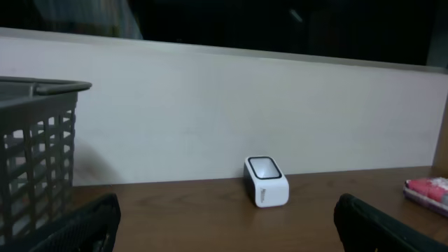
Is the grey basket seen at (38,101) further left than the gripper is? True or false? true
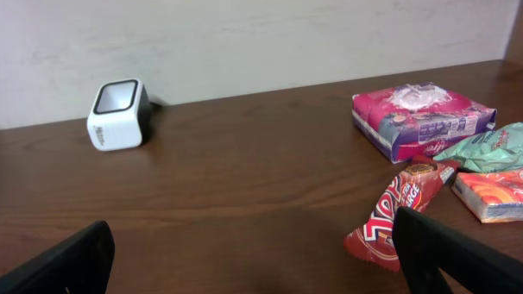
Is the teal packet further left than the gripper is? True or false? false
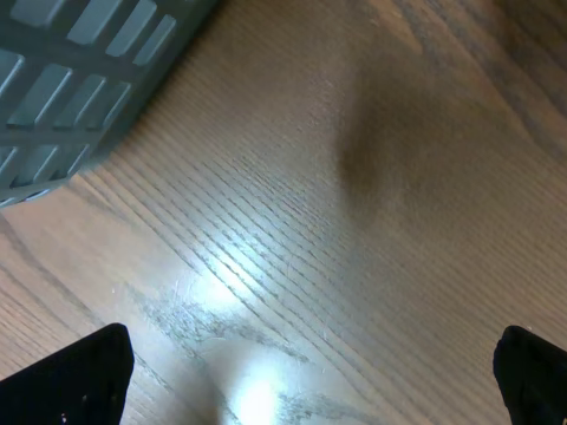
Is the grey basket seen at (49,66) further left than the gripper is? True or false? true
